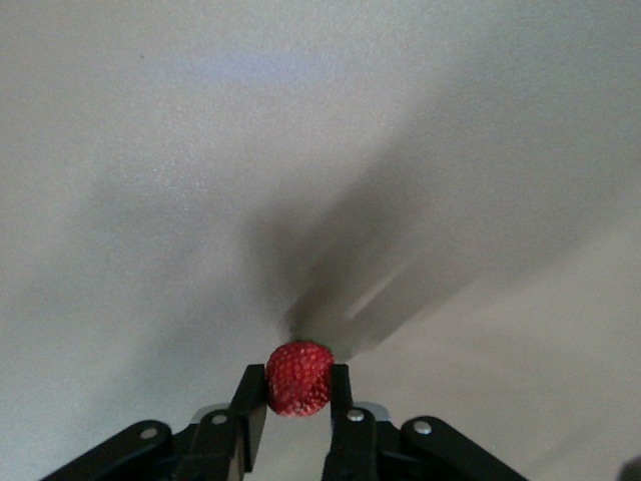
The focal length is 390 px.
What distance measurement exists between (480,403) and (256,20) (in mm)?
200

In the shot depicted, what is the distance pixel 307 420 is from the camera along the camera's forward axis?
0.655 feet

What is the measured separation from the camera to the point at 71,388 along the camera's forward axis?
19.1 cm

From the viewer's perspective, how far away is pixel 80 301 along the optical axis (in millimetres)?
171

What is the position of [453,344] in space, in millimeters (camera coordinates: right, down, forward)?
(62, 48, 183)

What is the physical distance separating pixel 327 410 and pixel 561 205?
0.144 m

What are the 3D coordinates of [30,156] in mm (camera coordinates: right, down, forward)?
(-111, -32, 145)

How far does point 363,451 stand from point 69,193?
5.60 inches

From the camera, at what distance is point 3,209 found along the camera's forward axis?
15.4 cm

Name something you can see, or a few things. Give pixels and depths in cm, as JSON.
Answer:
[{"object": "red strawberry", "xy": [300, 368], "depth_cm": 15.3}]

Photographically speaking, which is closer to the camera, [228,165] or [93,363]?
[228,165]

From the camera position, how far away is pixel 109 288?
0.553ft

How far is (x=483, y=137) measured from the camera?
0.145m

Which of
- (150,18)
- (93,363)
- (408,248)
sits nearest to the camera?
(150,18)

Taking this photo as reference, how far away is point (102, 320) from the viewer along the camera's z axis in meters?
0.175

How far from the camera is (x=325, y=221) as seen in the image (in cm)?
15.8

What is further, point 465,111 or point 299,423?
point 299,423

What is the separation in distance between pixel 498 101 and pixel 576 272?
84 millimetres
